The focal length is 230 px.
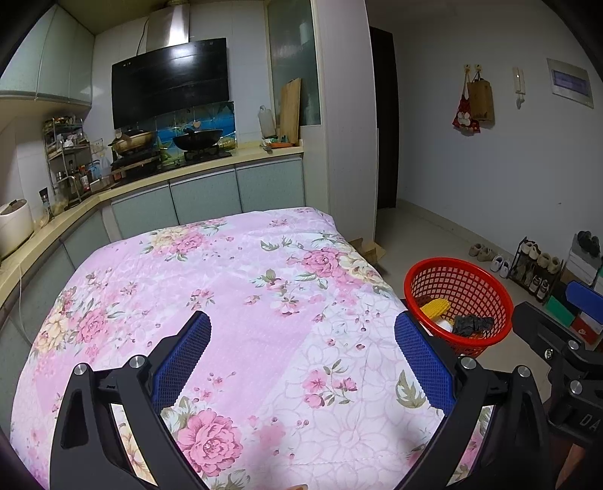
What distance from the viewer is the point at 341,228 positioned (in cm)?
123.3

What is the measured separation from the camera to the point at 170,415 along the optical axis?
0.16 meters

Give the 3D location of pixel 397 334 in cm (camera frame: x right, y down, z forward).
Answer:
(4.9, 4.2, 10.4)

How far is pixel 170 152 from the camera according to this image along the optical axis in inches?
54.24

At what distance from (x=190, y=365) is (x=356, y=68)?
123.9cm

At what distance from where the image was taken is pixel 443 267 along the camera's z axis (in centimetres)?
38.3

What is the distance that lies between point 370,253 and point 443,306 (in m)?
0.88

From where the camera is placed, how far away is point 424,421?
140mm

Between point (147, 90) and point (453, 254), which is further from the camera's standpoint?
point (453, 254)

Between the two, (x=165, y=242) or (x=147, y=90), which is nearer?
(x=165, y=242)

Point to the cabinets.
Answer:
(49, 57)

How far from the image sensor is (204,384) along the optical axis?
19.5 centimetres

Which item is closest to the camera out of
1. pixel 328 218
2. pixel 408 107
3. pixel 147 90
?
pixel 328 218

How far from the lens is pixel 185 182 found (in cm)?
104.9

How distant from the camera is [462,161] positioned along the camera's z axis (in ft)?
5.03

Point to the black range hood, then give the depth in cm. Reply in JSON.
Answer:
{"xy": [170, 81], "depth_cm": 104.2}

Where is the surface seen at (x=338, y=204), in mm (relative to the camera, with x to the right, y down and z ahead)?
(191, -231, 1157)

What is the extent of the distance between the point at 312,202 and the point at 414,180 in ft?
4.83

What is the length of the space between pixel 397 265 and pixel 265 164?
1.07 metres
